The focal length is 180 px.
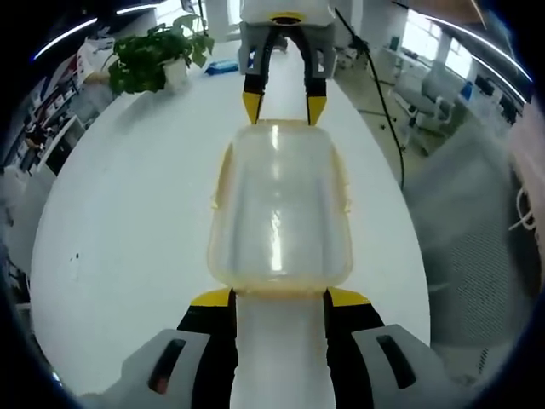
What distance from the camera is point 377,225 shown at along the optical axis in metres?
0.211

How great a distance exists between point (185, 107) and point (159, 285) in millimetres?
418

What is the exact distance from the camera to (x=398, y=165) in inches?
51.36

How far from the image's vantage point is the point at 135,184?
0.819ft

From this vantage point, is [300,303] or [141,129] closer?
[300,303]

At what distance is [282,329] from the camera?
0.152 metres

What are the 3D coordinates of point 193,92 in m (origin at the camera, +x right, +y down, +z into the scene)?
(-0.257, -0.342, 0.430)

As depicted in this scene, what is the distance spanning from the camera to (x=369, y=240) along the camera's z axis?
0.200 meters

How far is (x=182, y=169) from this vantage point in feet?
0.856

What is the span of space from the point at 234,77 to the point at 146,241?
53.8 cm

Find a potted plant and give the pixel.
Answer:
[157,55]

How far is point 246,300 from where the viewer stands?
0.547 feet

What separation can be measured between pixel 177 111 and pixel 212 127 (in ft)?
0.557

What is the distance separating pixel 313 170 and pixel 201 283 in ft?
0.620

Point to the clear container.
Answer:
[279, 209]

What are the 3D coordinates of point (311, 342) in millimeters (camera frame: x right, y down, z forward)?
(34, 141, 143)

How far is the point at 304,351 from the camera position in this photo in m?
0.138

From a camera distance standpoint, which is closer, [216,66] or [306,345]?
[306,345]

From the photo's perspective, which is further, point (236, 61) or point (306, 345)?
point (236, 61)
